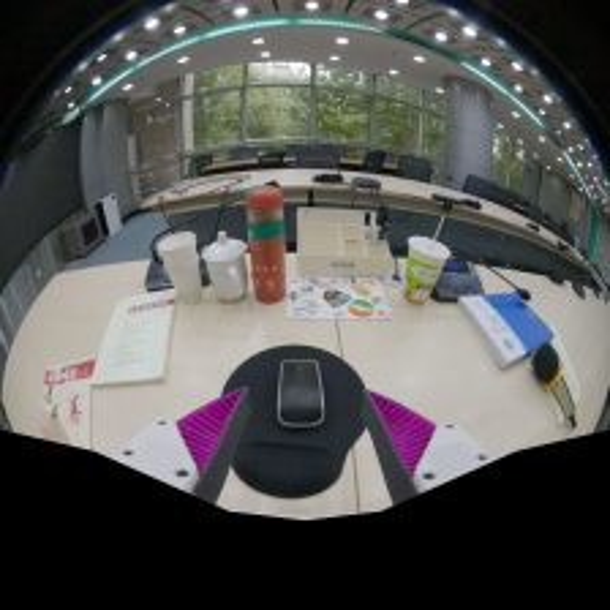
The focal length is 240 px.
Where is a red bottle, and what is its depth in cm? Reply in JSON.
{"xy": [262, 205], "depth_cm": 36.3}
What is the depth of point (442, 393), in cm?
31.7
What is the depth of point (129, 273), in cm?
59.3
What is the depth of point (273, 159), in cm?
220.9
